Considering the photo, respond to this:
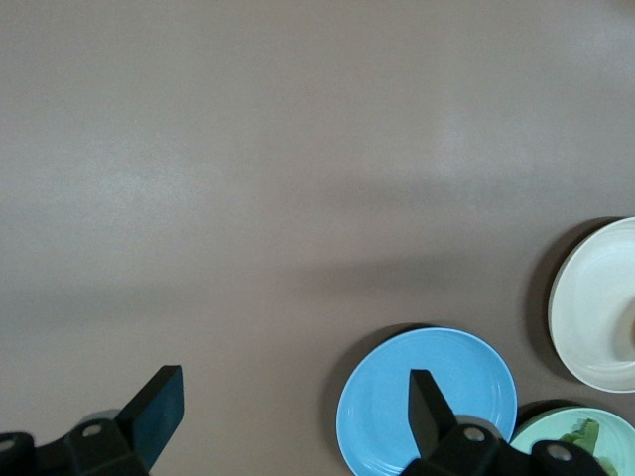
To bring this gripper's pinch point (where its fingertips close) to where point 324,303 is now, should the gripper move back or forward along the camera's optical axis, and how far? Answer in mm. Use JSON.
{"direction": "forward", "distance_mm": 238}

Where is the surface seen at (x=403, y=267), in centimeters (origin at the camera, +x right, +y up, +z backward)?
(8.7, -2.6, -40.6)

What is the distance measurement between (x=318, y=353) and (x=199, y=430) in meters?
0.151

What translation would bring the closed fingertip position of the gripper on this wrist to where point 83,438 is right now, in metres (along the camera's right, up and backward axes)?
(-0.053, 0.010, 0.063)

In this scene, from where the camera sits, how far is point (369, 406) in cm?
41.4

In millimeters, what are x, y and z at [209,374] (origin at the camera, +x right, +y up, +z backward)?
(-115, -138, -399)

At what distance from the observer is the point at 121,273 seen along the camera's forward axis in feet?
1.237

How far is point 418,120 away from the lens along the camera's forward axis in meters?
0.389

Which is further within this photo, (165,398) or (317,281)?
(317,281)

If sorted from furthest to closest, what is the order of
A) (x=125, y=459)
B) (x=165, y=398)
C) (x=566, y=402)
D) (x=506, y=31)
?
1. (x=566, y=402)
2. (x=506, y=31)
3. (x=165, y=398)
4. (x=125, y=459)

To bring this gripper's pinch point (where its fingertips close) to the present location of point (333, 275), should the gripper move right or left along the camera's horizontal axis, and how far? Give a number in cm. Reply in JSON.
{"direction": "right", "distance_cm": 2.4}

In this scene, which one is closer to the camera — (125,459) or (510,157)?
(125,459)

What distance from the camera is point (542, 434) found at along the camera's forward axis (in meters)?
0.438

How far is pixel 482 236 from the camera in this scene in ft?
1.348

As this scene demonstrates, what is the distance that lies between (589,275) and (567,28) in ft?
0.861

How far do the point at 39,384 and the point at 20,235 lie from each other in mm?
150

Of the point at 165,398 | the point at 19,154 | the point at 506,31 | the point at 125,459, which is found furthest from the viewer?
the point at 506,31

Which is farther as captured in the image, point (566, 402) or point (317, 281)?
point (566, 402)

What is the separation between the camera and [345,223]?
0.394 m

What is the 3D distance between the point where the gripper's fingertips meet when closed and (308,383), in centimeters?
26.3

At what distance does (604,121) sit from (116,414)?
50.5cm

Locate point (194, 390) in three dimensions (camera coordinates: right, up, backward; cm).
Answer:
(-13.1, -15.5, -39.9)

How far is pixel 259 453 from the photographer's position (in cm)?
41.6

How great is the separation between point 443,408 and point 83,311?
376mm

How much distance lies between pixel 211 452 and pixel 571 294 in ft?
1.403

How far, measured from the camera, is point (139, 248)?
1.234 ft

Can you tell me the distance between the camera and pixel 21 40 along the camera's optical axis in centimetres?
34.3
